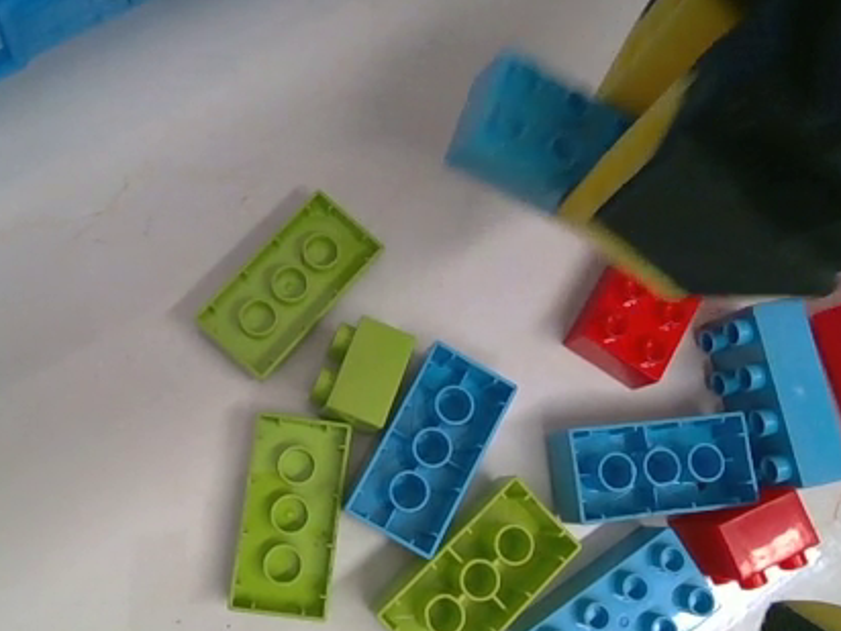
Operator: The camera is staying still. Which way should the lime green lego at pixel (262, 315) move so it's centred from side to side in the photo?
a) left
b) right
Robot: b
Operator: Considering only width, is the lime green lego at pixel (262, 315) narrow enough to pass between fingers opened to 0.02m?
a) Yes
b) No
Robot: b
